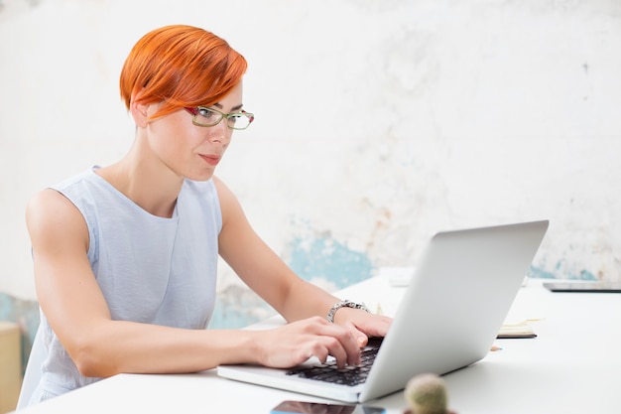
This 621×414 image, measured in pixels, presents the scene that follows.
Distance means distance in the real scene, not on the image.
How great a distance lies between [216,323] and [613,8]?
1.99 m

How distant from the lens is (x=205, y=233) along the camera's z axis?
1.58 m

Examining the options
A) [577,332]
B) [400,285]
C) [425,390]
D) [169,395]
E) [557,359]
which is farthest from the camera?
[400,285]

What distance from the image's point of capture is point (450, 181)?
9.36 feet

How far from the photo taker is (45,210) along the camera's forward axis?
125cm

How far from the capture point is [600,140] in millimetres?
2738

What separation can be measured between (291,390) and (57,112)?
2605mm

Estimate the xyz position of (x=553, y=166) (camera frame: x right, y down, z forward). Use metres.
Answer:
(0.93, -0.16, 2.78)

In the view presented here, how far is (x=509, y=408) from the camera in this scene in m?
0.84

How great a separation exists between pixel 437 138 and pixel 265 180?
72cm

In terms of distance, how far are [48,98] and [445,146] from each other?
173 cm

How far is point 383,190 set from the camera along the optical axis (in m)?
2.91

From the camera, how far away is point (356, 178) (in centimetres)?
293

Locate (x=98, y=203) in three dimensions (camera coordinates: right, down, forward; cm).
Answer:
(-40, -1, 137)

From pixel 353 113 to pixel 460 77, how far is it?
0.44m

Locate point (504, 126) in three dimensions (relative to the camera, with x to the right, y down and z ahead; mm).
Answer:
(751, -311, 2812)

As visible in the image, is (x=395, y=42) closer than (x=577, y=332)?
No

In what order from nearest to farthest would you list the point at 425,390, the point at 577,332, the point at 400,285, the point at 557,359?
the point at 425,390, the point at 557,359, the point at 577,332, the point at 400,285

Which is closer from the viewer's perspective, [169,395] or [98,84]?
[169,395]

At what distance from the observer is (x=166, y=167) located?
1.44m

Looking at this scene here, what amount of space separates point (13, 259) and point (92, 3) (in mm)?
1172

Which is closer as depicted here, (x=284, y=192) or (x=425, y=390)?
(x=425, y=390)

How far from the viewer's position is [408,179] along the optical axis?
2.89 m
